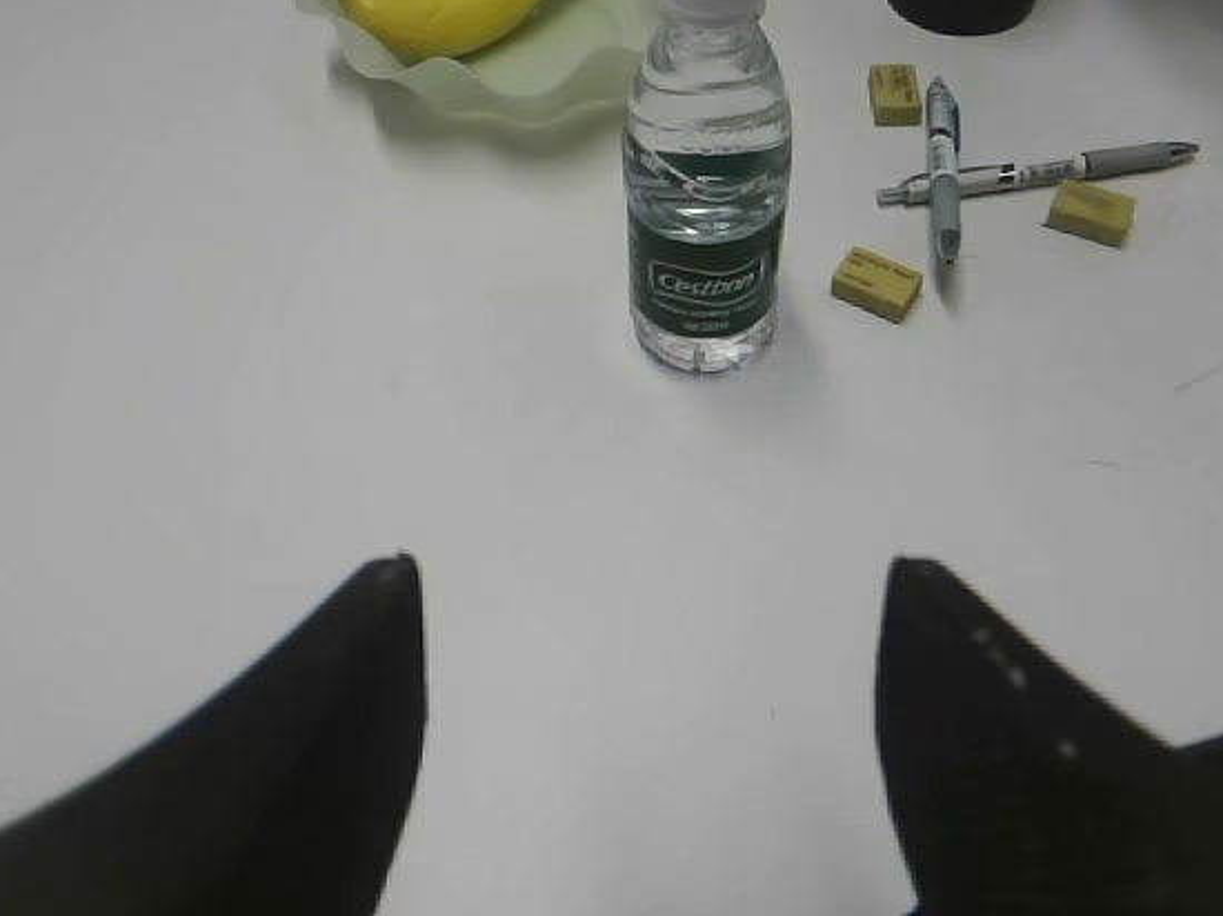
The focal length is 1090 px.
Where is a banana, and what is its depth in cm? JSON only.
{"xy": [456, 16], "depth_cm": 54.7}
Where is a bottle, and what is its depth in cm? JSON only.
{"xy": [708, 110], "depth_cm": 34.2}
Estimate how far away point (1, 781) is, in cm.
34.8
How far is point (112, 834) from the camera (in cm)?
6.9
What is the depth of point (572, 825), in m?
0.331
